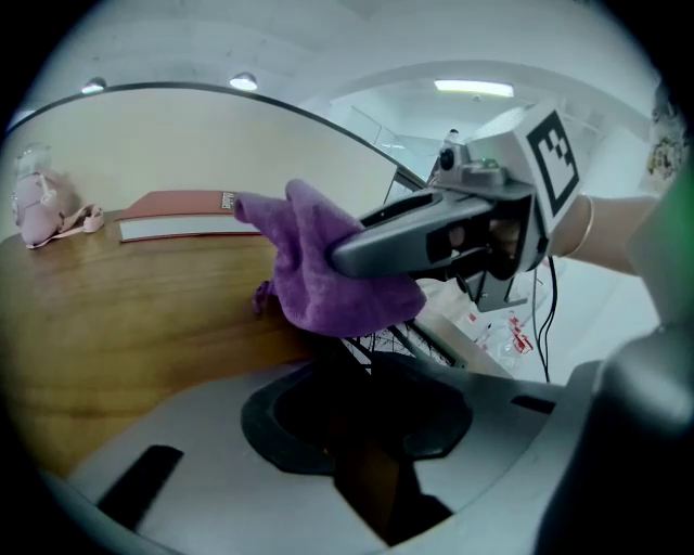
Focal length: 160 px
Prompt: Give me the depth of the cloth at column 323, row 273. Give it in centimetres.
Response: 12.1

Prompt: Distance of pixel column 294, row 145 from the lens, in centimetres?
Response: 32.9

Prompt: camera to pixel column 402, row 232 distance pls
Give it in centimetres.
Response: 10.1

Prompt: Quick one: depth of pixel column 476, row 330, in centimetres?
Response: 111.8

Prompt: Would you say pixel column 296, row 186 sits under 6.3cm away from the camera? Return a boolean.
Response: false

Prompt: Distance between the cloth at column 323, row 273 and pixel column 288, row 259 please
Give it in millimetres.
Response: 29

